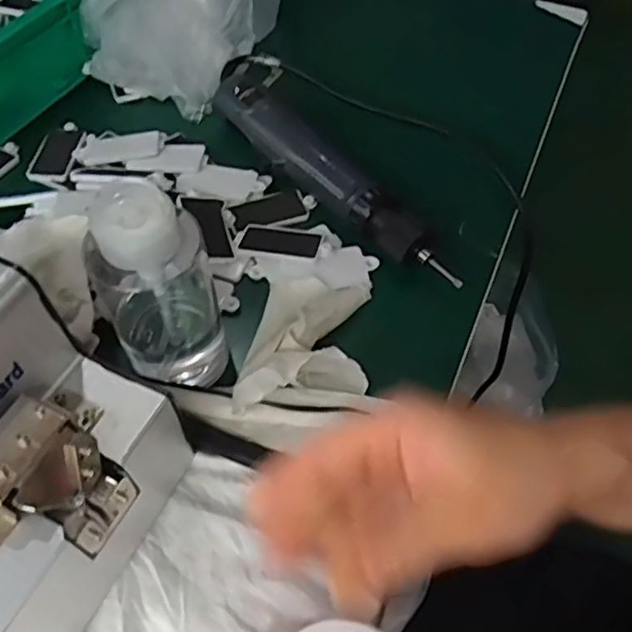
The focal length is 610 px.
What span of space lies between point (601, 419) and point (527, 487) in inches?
2.55

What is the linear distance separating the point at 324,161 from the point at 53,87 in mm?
262

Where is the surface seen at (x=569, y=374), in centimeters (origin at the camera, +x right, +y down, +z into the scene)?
(49.9, 11.4, 120.2)

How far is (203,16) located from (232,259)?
0.798 ft

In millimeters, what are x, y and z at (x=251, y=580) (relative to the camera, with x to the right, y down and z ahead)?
(-34, 141, 327)

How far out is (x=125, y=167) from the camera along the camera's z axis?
491 millimetres

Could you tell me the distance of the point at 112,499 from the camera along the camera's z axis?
0.290 meters

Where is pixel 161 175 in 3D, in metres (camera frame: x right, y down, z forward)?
(-0.120, -0.109, 0.478)

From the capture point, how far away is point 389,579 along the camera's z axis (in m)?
0.224

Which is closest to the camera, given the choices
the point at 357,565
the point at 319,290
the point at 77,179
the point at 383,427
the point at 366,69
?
the point at 357,565

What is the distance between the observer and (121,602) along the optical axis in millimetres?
321

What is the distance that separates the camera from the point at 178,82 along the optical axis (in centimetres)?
52.0

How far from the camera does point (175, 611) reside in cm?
32.0

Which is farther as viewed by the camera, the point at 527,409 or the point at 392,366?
the point at 527,409

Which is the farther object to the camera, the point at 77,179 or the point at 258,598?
the point at 77,179

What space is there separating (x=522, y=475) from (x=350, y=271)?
22.1 centimetres

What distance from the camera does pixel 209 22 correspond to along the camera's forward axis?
0.532 meters

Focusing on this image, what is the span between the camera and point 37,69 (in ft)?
1.716

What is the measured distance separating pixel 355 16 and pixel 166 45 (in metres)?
0.253

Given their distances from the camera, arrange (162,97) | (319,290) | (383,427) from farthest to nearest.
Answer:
(162,97), (319,290), (383,427)

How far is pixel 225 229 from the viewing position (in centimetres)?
45.9

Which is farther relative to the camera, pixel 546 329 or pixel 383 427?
pixel 546 329

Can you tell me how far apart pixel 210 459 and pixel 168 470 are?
2.5 cm
